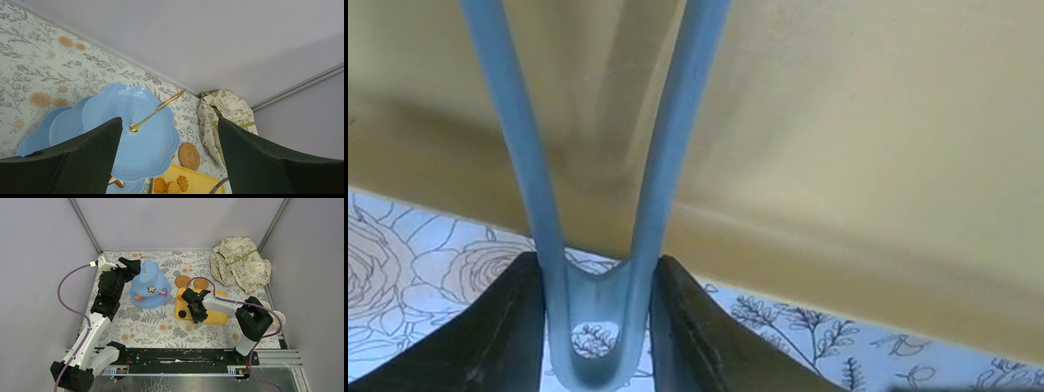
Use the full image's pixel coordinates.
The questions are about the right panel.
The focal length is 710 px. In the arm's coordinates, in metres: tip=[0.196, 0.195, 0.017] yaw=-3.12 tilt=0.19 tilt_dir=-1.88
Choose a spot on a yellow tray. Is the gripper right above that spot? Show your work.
Yellow tray: at (962, 105)
Going straight down, the gripper lands at: (596, 252)
Offset right in the image ≈ 0.075 m
Offset up in the image ≈ 0.029 m
Image right, in the arm's axes = (cos(yaw), sin(yaw)) = (cos(-3.12), sin(-3.12)) = (-1.000, -0.022)
Image up, in the arm's axes = (-sin(yaw), cos(yaw)) = (0.022, -1.000)
Move = offset right × image right + offset up × image up = 0.075 × (-1.000, -0.022) + 0.029 × (0.022, -1.000) = (-0.074, -0.031) m
Goal = tip + move = (0.196, 0.195) + (-0.074, -0.031) = (0.122, 0.164) m
Length of the move = √((-0.074)² + (-0.031)²) = 0.080 m
Lined up (within 0.02 m)? 0.080 ≥ 0.02, so no
